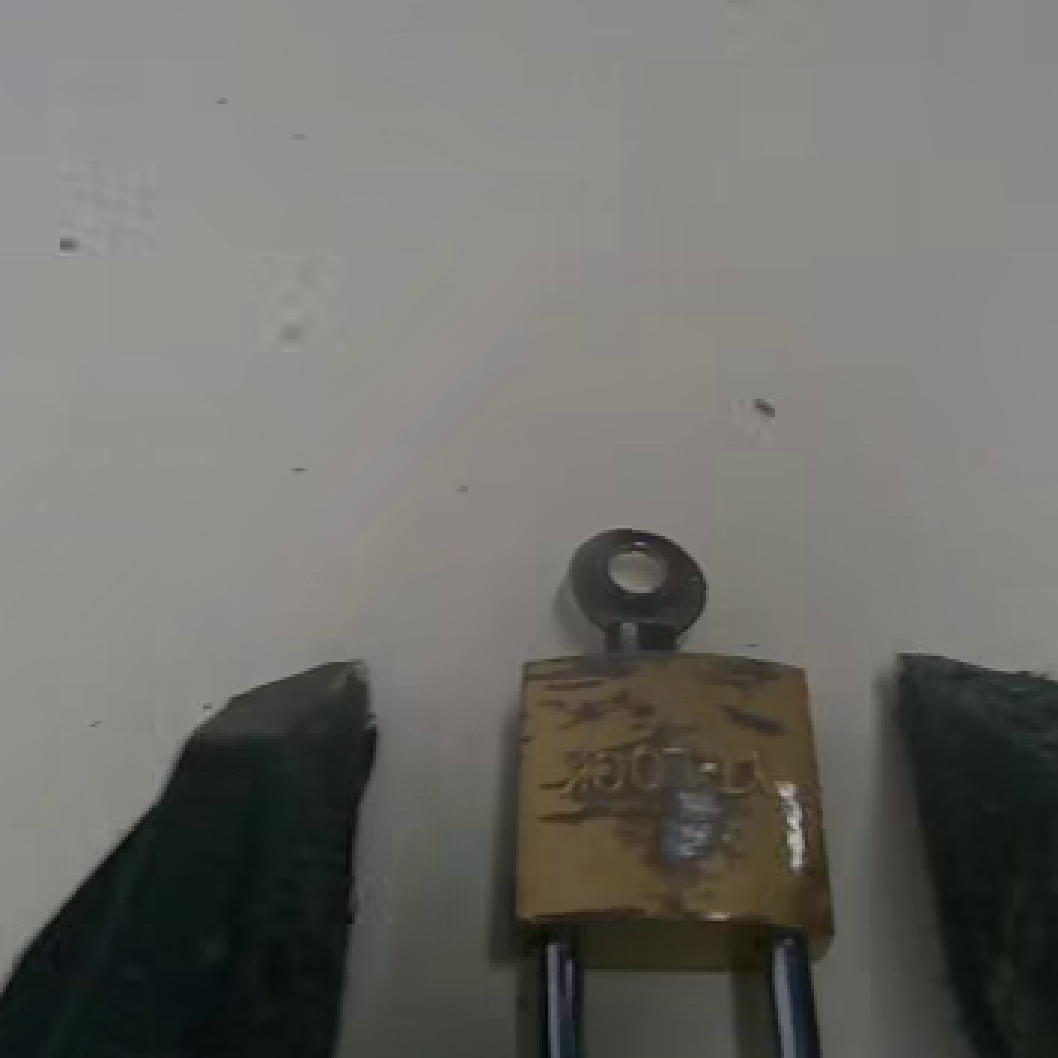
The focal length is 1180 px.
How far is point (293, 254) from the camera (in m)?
0.14
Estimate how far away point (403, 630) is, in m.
0.11
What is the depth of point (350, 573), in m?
0.11
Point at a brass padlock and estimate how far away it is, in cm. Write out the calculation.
Position in the image: (666, 767)
Edges: (517, 870), (824, 870)
Size in the image = 824 − 517 = 307 px
Actual size ≈ 2.2 cm
Distance = focal length × actual size / size in the image = 1180 × 2.2 / 307 = 8.5 cm
